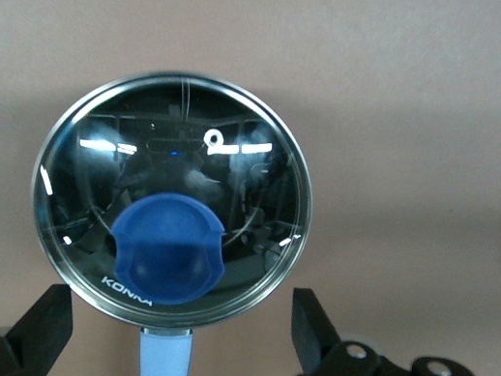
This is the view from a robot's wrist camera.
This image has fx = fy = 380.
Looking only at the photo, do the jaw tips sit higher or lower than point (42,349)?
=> The jaw tips are higher in the photo.
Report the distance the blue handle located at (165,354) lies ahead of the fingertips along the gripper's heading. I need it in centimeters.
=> Projected onto the approach axis, the distance from the fingertips to the blue handle located at (165,354) comes to 9.4 cm.
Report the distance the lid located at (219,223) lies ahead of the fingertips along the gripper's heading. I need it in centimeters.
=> Projected onto the approach axis, the distance from the fingertips to the lid located at (219,223) comes to 2.1 cm.
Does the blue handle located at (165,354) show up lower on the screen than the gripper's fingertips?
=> Yes.
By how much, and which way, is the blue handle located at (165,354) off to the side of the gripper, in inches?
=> The TCP must translate sideways to align with the blue handle located at (165,354), by 0.7 in left.
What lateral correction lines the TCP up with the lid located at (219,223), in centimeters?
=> The TCP must translate sideways to align with the lid located at (219,223), by 1.7 cm right.
